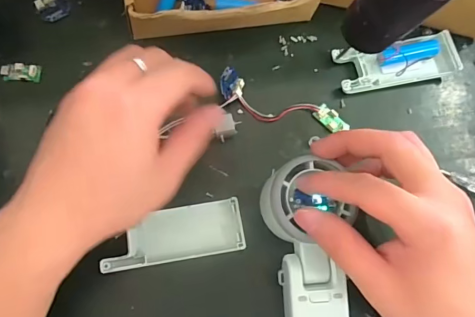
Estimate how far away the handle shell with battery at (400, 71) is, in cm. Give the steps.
Edge pixels: (340, 83), (462, 62)
Real size ≈ 10.8 cm
Apparent size = sqrt((462 - 340)^2 + (83 - 62)^2) = 124 px
Focal length ≈ 390 px
Distance from the camera = focal length * real size / apparent size = 390 * 10.8 / 124 = 34.0 cm
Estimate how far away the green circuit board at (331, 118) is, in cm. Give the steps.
Edge pixels: (319, 105), (347, 130)
Real size ≈ 3.2 cm
Apparent size = sqrt((347 - 319)^2 + (130 - 105)^2) = 38 px
Distance from the camera = focal length * real size / apparent size = 390 * 3.2 / 38 = 32.8 cm
